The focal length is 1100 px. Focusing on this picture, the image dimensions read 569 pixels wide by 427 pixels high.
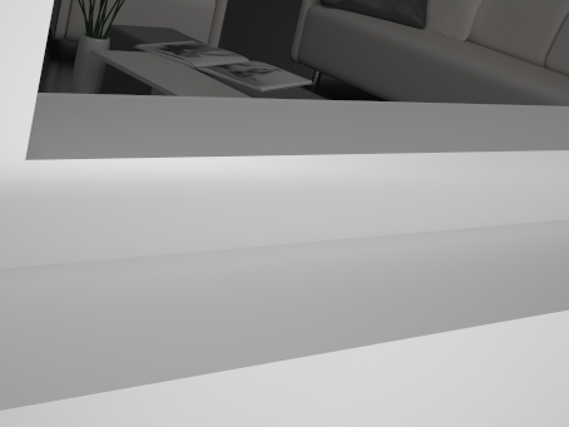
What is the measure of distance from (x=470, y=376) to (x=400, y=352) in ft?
0.53

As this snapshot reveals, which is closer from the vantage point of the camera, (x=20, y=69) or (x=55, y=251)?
(x=20, y=69)

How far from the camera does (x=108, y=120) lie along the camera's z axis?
66 centimetres

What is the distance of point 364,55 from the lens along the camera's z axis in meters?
5.23

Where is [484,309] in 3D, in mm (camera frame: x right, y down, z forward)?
(120, 57, 675)

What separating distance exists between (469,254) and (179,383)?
47cm

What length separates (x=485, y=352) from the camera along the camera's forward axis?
58.5 inches

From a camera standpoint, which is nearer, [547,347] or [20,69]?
[20,69]

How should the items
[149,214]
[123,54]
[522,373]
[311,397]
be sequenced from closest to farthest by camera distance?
1. [149,214]
2. [311,397]
3. [522,373]
4. [123,54]

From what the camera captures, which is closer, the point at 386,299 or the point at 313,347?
the point at 313,347

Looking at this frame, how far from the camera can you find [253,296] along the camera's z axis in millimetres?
619

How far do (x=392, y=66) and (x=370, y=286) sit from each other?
4513mm

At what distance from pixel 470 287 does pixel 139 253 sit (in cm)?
21

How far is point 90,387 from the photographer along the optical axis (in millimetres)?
489

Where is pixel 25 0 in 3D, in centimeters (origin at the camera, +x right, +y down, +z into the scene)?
(-13, -10, 53)

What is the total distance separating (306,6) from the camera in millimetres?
5506

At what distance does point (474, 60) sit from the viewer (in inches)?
189

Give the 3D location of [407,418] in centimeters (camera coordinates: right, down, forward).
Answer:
(15, 25, 143)

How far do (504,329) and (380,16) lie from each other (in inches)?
162

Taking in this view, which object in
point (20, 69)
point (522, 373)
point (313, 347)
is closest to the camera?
point (20, 69)

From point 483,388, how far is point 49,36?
4.06 m

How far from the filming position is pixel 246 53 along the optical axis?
585cm

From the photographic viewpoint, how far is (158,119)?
2.26 ft
